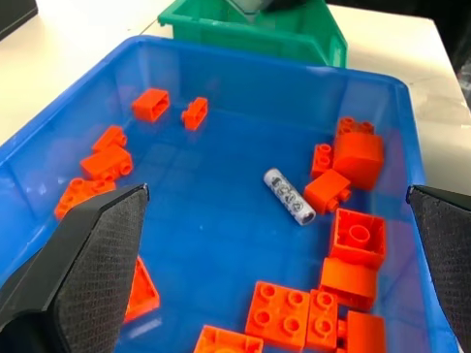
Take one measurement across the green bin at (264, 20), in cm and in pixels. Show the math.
Real size ≈ 18.1 cm
Edge pixels: (171, 4), (341, 34)
Size in the image = √((341 − 171)² + (34 − 4)²) = 173 px
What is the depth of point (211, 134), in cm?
32.3
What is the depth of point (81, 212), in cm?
7.5
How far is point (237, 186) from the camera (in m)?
0.278
